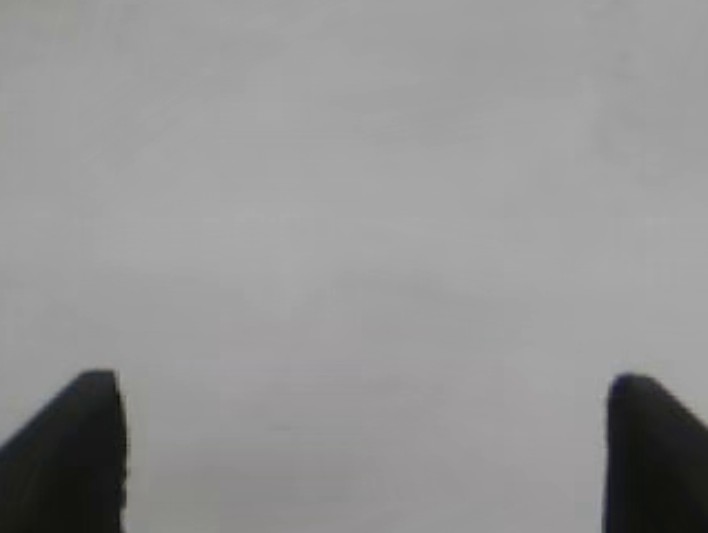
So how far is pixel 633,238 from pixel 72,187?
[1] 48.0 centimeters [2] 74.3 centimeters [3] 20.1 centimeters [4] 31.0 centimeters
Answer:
[3]
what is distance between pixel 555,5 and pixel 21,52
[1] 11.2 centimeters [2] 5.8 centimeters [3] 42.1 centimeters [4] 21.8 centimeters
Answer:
[4]
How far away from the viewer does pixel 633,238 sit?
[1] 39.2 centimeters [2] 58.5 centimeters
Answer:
[1]
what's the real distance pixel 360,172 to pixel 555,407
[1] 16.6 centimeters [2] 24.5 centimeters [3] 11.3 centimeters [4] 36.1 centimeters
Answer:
[3]
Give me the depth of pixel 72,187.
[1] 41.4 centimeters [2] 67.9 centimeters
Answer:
[1]
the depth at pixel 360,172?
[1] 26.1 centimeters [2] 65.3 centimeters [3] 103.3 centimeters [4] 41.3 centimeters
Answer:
[4]
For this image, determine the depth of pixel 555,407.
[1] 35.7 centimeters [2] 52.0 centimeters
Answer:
[1]
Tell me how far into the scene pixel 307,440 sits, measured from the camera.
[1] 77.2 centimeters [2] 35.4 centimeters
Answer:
[2]
